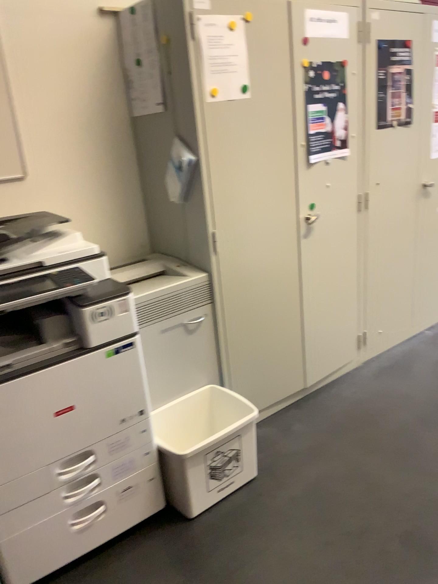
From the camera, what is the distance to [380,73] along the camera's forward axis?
2.48 m

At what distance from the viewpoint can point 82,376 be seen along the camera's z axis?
154 cm

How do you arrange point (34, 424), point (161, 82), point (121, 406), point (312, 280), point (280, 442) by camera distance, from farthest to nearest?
1. point (312, 280)
2. point (280, 442)
3. point (161, 82)
4. point (121, 406)
5. point (34, 424)

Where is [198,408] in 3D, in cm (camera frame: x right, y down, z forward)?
(-9, 54, 212)

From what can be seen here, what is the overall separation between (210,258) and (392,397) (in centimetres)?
125

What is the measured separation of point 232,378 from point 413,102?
1776mm

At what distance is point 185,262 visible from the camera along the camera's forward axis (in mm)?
2186

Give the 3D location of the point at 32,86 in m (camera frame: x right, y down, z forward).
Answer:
(-0.74, -0.79, 1.93)

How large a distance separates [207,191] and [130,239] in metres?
0.54

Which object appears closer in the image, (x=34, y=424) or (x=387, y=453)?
(x=34, y=424)

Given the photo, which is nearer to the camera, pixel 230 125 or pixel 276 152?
pixel 230 125

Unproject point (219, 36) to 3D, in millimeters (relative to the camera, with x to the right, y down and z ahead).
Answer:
(4, -938, 1826)

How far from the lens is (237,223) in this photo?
6.80 feet

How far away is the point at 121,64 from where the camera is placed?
6.92 ft

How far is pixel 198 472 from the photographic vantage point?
71.1 inches

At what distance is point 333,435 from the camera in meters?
2.23

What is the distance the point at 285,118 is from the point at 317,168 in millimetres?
314

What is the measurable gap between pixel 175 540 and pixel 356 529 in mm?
645

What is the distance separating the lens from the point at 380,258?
9.25ft

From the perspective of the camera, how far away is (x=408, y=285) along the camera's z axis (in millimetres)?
2936

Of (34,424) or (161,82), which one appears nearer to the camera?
(34,424)

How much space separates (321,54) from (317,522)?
6.34ft

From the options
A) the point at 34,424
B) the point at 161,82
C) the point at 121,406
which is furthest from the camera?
the point at 161,82
